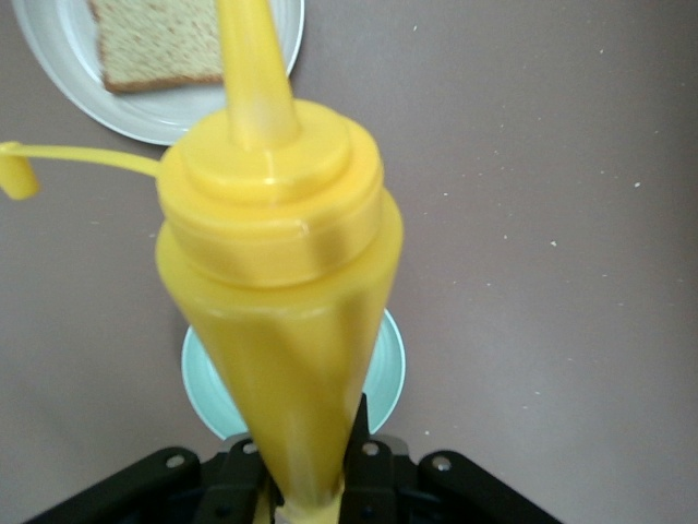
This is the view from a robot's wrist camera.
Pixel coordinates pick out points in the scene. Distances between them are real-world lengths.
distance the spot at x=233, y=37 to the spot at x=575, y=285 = 411 millimetres.
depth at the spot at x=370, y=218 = 66 millimetres.
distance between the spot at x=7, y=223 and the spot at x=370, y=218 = 409 millimetres.
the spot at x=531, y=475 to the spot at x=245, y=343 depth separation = 386 millimetres.
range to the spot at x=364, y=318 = 73 millimetres.
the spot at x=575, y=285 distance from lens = 396 millimetres.
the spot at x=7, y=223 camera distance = 351 millimetres.
